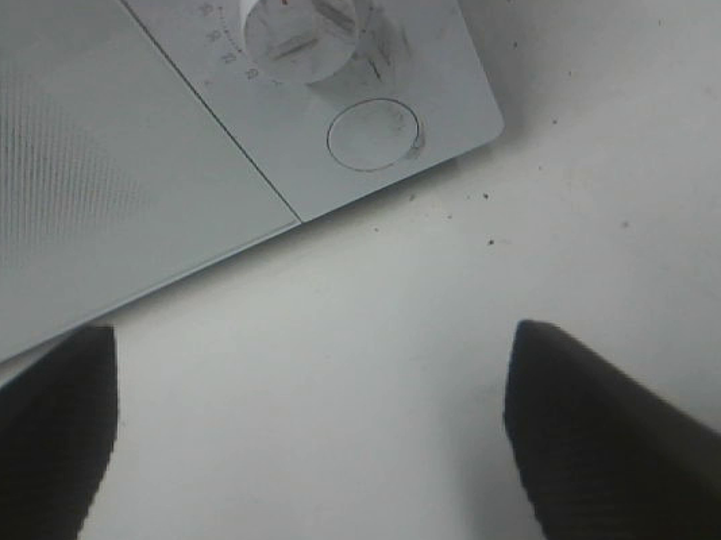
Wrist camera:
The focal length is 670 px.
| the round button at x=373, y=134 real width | 1.4 inches |
